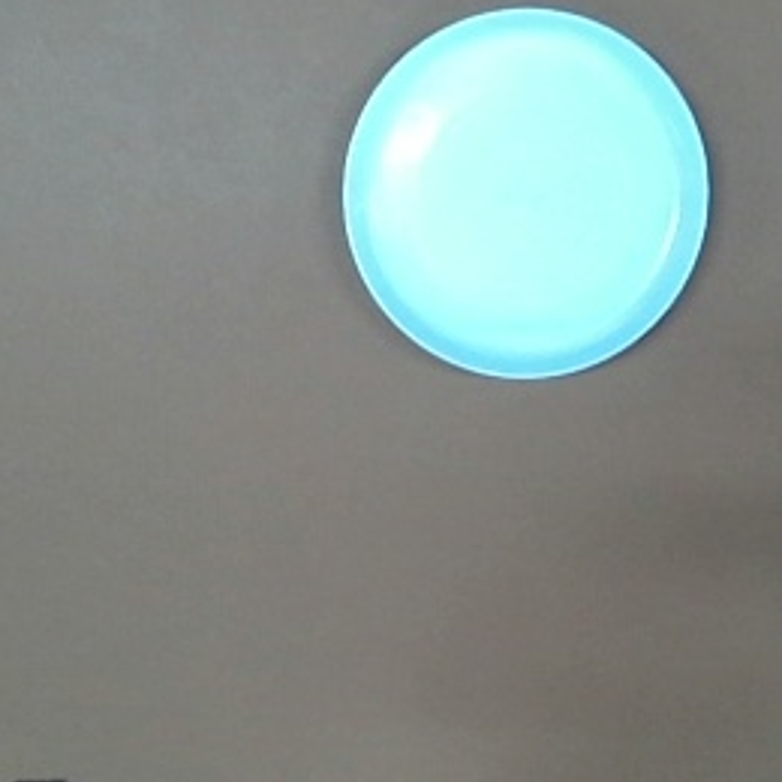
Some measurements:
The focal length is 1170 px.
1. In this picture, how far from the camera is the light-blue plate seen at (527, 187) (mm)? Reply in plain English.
The distance from the camera to the light-blue plate seen at (527, 187) is 604 mm.
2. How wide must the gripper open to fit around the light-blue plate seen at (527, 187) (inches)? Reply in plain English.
The width across the light-blue plate seen at (527, 187) works out to 7.3 in.
